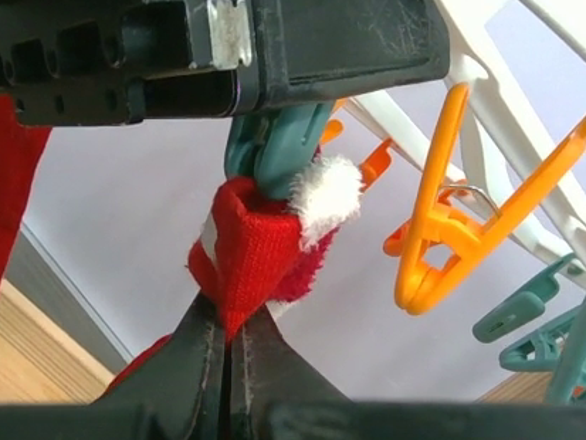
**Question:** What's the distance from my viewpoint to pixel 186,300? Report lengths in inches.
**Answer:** Estimated at 26.1 inches.

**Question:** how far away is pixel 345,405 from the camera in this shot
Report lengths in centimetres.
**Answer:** It's about 3.5 centimetres away.

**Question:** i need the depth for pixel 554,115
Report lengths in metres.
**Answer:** Pixel 554,115 sits about 0.490 metres away.

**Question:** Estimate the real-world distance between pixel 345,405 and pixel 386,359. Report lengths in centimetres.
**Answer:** Around 56.6 centimetres.

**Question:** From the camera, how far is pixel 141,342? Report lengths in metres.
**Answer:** Estimated at 0.700 metres.

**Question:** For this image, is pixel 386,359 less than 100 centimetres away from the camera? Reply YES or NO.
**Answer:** YES

